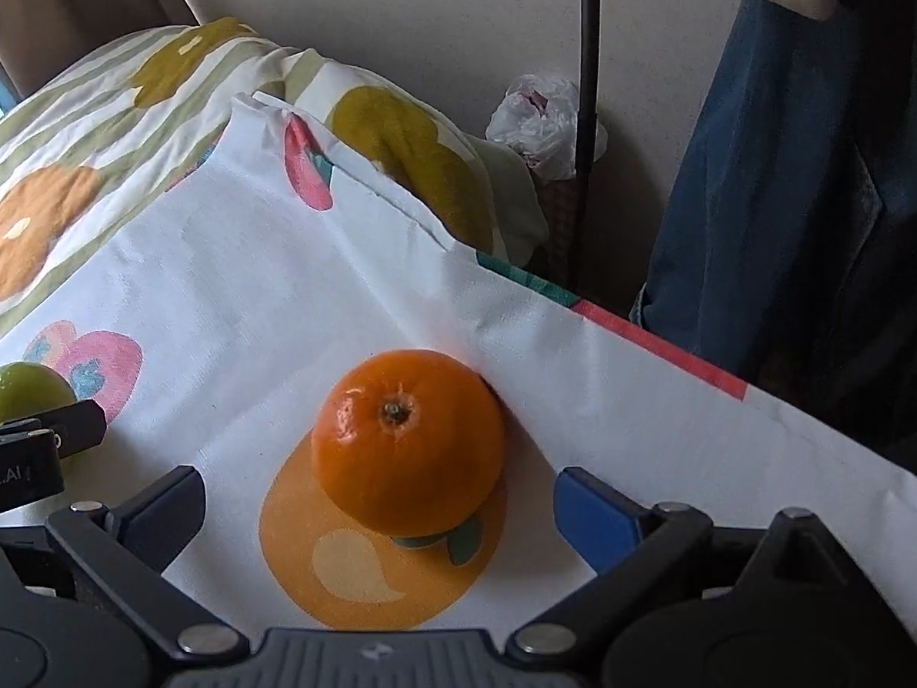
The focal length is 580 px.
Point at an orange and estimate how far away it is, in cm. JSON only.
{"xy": [407, 439], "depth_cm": 15.4}
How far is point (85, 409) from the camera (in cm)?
20.7
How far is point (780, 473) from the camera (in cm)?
11.0
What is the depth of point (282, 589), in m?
0.180
